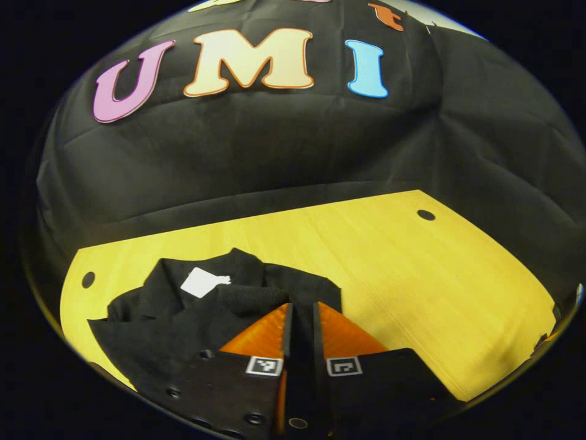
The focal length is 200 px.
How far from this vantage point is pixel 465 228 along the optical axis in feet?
1.259

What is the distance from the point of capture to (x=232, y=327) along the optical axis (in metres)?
0.184

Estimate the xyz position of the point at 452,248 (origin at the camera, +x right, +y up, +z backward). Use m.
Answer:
(0.352, -0.072, -0.320)

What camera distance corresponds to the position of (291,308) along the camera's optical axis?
12.8 centimetres

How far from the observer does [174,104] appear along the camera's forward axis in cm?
34.6

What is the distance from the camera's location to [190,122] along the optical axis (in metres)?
0.395

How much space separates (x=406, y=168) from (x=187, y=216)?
32.66 inches

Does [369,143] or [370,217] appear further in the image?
[369,143]

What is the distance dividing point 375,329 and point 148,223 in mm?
632

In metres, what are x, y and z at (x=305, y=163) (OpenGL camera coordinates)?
(0.036, 0.194, -0.563)

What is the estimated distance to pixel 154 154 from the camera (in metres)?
0.397

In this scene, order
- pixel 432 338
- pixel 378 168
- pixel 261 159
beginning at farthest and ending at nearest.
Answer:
pixel 378 168
pixel 261 159
pixel 432 338

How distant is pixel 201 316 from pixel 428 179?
3.249 ft

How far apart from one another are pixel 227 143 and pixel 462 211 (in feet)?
3.405

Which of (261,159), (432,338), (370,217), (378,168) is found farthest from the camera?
(378,168)

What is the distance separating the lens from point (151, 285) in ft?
0.749

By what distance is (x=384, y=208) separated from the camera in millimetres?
446

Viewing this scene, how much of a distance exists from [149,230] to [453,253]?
0.819m

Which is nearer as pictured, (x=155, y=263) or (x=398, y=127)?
(x=155, y=263)

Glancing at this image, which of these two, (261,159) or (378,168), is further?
(378,168)

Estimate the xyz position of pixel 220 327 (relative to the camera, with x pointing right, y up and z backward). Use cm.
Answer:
(-8.8, -14.0, -18.2)

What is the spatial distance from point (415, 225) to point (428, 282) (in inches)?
7.06

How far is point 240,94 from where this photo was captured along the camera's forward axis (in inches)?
15.55
